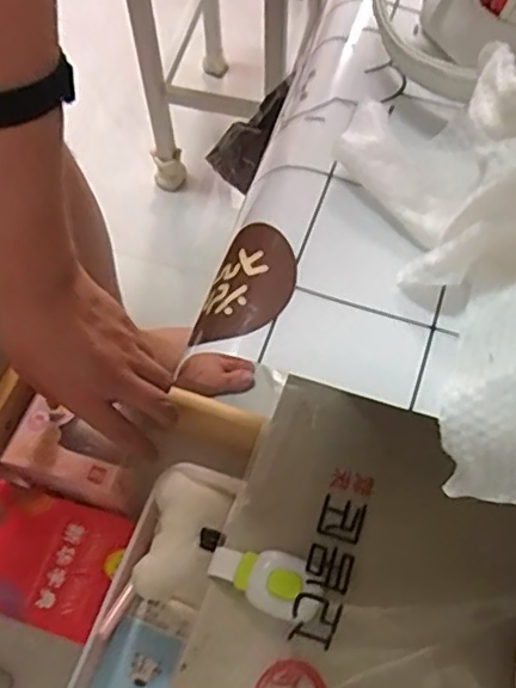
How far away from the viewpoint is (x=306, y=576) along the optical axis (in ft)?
1.444

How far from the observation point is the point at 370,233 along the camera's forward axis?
0.239 metres

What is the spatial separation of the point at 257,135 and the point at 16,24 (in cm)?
15.1

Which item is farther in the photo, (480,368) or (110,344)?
(110,344)

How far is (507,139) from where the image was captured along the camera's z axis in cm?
20.0

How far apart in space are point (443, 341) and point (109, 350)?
1.085 feet

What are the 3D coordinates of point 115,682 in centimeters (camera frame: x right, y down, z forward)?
(-10.4, 24.8, 50.2)

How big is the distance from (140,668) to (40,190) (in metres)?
0.347

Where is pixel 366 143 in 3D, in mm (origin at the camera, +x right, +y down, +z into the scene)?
(37, -68, 236)

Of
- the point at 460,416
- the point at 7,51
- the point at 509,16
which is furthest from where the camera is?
the point at 7,51

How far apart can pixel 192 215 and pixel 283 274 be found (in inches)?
44.21

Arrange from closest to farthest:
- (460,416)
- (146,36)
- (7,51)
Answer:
(460,416) → (7,51) → (146,36)

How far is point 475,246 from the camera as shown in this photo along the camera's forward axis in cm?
21.0

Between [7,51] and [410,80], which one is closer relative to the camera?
[410,80]

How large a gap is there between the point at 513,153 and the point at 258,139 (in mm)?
263

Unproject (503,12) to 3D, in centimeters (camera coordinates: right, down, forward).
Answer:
(8.2, -11.1, 23.2)

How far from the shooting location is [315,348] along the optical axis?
21.6 cm

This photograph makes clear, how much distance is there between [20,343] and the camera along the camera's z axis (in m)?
0.485

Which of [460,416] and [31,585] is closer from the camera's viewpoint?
[460,416]

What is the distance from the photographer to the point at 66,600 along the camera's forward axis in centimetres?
53.4

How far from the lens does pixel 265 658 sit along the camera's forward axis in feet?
1.397

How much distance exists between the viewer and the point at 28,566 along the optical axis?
1.811 feet

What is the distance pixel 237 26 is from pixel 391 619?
1126mm
